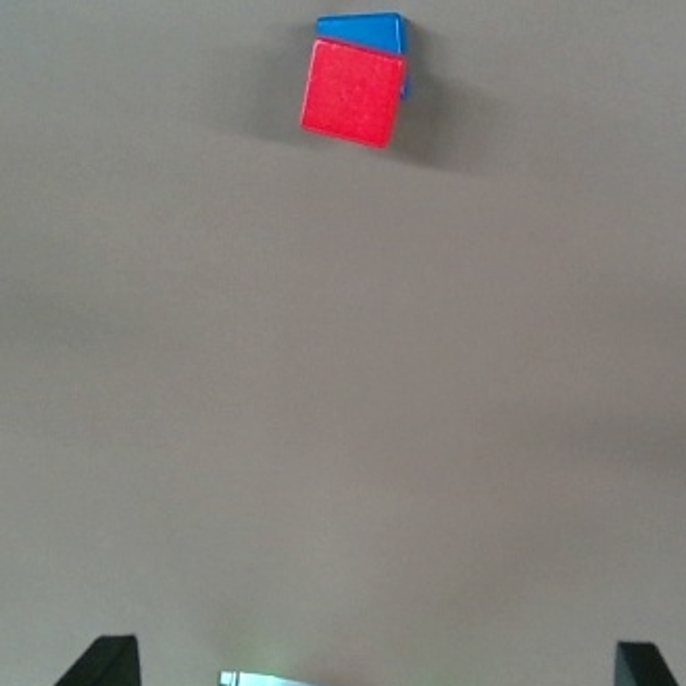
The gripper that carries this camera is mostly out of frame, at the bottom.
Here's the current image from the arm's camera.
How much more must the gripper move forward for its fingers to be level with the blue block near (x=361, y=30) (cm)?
34 cm

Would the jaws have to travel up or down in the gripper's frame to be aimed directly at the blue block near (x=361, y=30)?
up

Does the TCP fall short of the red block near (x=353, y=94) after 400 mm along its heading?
no

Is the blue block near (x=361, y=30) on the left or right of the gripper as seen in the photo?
left

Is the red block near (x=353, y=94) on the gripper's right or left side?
left

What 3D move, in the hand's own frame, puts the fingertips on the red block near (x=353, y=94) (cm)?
3 cm left, 18 cm up and 30 cm forward

